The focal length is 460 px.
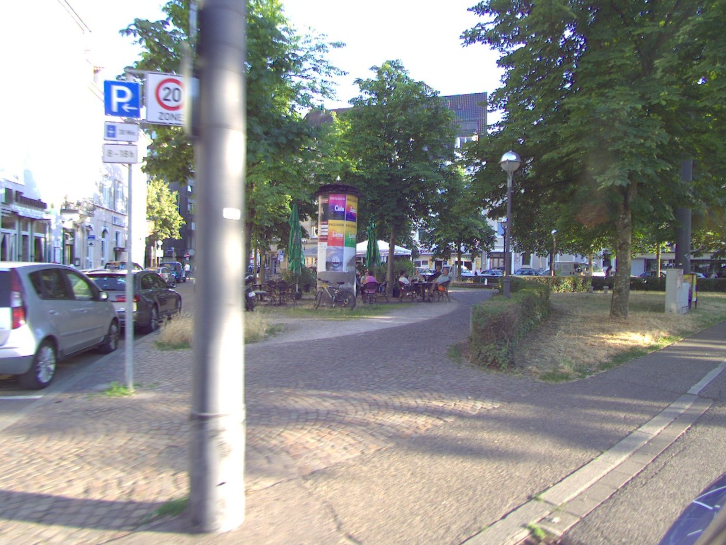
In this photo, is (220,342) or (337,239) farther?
(337,239)

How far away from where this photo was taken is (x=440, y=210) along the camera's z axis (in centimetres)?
2087

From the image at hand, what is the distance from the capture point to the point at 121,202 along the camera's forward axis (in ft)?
123

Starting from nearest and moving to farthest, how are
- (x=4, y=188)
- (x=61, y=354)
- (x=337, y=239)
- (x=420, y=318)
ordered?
(x=61, y=354)
(x=420, y=318)
(x=337, y=239)
(x=4, y=188)

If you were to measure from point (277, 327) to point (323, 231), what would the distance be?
249 inches

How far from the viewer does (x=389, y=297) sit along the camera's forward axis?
20.0 m

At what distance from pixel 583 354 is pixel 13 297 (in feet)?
26.7

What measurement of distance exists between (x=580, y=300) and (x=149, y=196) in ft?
151

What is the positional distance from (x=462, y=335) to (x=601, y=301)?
9.98 m

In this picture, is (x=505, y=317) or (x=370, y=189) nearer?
(x=505, y=317)

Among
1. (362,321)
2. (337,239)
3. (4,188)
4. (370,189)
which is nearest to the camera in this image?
(362,321)

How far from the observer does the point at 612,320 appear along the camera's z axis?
455 inches

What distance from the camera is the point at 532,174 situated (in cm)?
1459

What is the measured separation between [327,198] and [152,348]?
8.92 m

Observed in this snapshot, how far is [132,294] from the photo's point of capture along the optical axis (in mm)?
9674

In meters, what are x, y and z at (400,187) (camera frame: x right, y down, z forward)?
(1.49, -3.33, 18.94)

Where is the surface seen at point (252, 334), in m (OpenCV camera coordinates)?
(-2.08, 1.12, 8.61)

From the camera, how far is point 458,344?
8452mm

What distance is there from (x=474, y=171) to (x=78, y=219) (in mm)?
26202

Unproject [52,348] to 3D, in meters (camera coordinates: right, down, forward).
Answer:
(-3.96, 0.93, 5.69)

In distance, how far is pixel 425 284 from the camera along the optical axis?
20.6 meters

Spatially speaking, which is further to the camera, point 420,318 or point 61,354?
point 420,318

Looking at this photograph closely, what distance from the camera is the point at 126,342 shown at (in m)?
8.97
